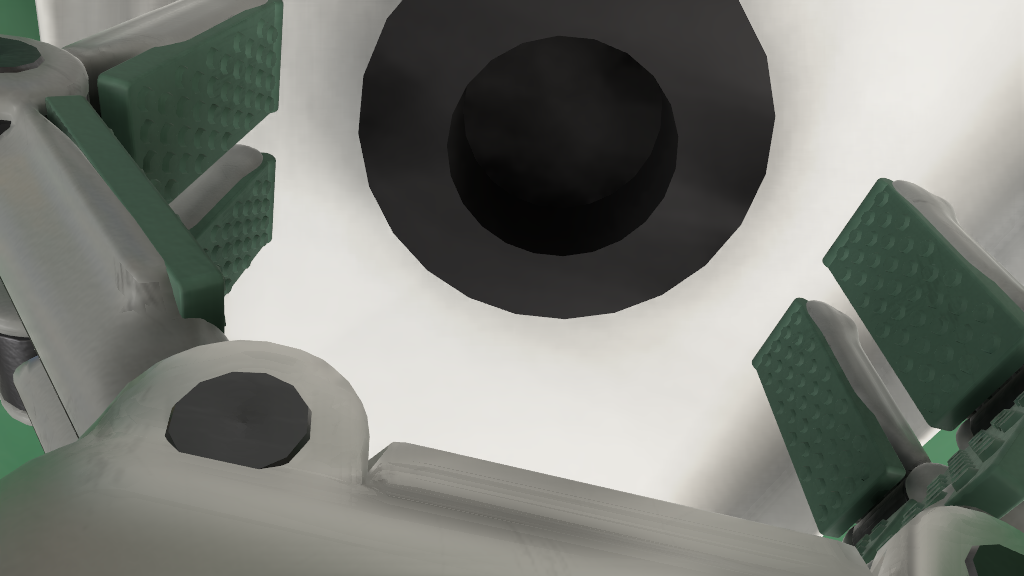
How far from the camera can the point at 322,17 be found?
5.97 inches

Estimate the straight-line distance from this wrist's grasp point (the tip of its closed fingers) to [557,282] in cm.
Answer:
3.1

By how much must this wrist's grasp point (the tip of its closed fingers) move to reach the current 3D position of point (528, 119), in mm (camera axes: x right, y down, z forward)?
(-5, -26, 31)

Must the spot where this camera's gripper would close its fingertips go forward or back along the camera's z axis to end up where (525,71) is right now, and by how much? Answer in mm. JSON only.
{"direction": "forward", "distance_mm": 25}

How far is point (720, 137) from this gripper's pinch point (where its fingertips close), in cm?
3.9

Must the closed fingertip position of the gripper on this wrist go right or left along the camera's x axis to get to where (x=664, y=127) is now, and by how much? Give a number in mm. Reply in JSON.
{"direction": "right", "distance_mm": 28}

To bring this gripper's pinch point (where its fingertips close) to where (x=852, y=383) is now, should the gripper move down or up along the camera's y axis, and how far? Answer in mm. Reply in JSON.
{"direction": "down", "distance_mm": 34}

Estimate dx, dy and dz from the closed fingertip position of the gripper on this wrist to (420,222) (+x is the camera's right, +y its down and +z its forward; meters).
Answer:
(-0.030, 0.001, 0.021)

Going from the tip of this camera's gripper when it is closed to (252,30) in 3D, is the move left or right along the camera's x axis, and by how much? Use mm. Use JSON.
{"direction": "left", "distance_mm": 50}

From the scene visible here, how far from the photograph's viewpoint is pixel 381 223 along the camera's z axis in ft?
0.606

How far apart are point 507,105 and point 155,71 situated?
0.309 feet

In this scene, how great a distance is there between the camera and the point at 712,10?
120mm

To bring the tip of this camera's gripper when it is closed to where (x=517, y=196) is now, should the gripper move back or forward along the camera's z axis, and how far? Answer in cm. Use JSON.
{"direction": "forward", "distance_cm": 4.3}

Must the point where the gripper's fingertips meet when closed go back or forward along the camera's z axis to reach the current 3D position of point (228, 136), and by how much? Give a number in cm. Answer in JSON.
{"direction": "back", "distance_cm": 2.9}

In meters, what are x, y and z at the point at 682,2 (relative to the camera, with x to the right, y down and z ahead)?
(0.032, -0.054, 0.119)

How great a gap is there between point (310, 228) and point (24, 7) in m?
0.087

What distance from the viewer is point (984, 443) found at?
68 mm

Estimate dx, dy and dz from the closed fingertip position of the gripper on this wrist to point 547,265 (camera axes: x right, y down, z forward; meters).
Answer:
(0.000, 0.011, 0.024)

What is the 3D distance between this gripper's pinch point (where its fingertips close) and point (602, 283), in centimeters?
3.4

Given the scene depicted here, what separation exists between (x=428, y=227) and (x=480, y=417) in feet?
0.338
